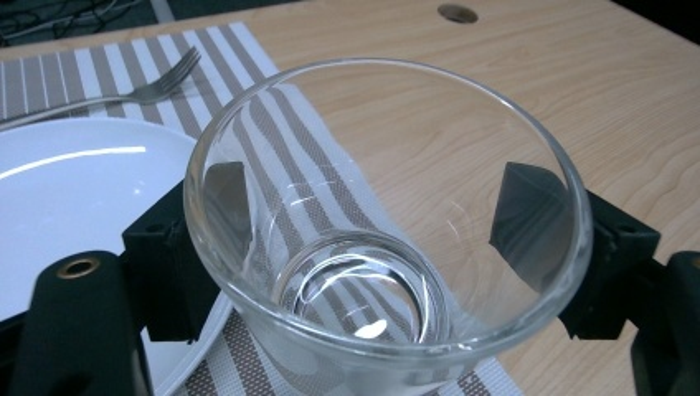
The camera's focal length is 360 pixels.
Input: how far away is the point at (250, 348) from the camera in this shot
Give it in metres. Number only.
Output: 0.176
Input: Is there a fork in view?
Output: Yes
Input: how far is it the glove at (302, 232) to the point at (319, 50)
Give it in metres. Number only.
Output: No glove in view
Input: closer one? the point at (687, 144) / the point at (118, 221)
Output: point at (118, 221)
